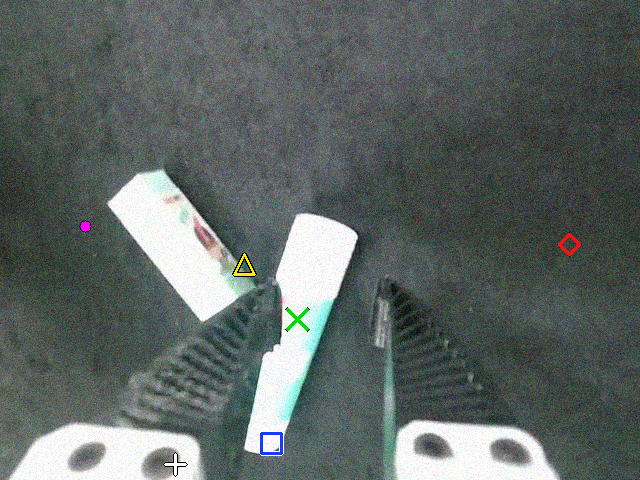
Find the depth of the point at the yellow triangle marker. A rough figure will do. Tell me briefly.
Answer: Maybe 16 cm.
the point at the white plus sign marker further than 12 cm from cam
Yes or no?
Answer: No.
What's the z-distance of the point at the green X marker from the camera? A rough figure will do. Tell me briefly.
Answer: The camera is 14 cm from the point at the green X marker.
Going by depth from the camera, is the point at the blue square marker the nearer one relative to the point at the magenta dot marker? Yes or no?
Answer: Yes.
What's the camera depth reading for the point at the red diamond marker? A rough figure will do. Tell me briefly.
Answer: Somewhere near 14 cm.
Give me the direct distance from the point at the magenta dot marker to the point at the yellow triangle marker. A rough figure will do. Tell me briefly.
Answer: ~6 cm
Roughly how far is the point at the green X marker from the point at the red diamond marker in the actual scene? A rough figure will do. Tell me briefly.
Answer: The distance is about 9 cm.
